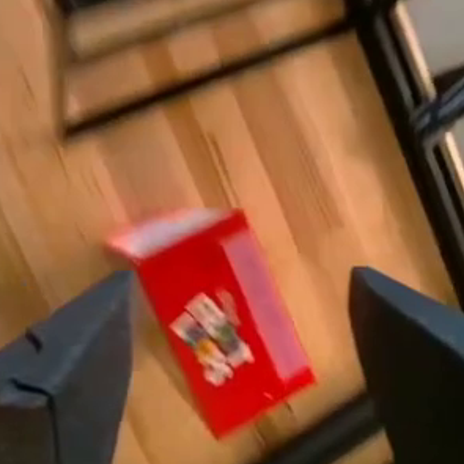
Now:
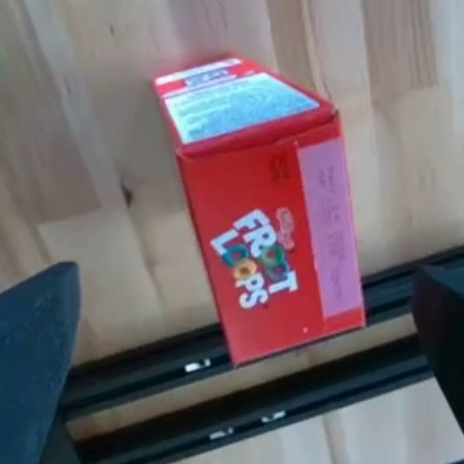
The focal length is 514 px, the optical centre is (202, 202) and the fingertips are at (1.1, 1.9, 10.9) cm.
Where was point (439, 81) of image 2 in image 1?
[344, 222]
